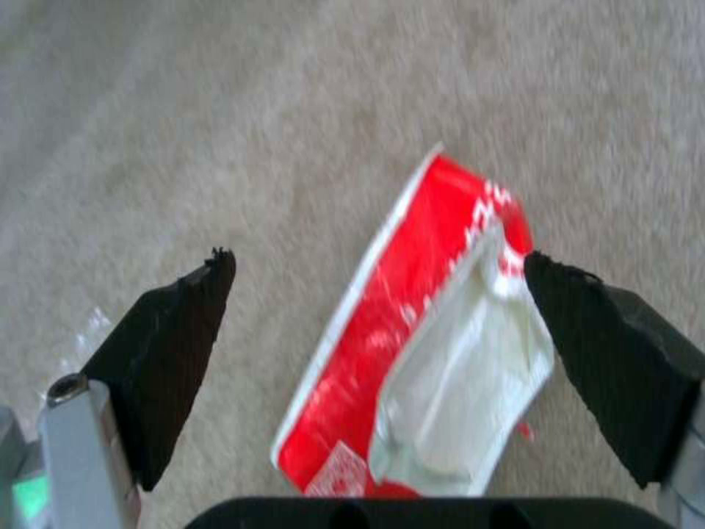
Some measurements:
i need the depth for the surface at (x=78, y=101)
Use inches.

13.3 in.

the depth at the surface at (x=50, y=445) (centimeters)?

Close to 6.0 cm.

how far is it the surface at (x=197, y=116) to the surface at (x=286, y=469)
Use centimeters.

22.4 cm

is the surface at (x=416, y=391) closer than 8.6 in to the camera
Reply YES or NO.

YES

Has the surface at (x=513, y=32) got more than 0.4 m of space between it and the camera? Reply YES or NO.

NO

